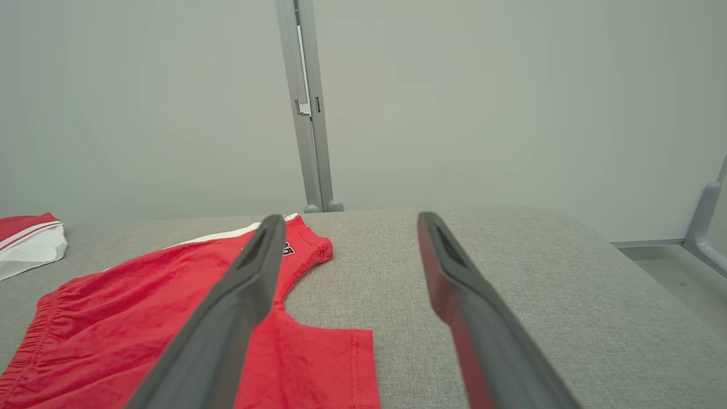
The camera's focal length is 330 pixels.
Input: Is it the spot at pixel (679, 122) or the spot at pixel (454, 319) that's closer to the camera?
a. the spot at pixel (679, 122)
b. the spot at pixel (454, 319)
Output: b. the spot at pixel (454, 319)
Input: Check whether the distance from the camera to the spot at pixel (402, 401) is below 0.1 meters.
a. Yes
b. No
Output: b. No
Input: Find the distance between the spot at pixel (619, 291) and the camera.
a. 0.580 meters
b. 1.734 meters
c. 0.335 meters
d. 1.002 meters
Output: c. 0.335 meters
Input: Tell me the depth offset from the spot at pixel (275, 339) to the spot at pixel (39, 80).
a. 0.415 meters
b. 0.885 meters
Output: a. 0.415 meters
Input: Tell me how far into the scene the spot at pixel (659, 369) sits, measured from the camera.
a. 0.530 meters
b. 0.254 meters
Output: b. 0.254 meters
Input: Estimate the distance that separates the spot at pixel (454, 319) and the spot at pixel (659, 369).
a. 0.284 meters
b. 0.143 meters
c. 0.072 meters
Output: a. 0.284 meters
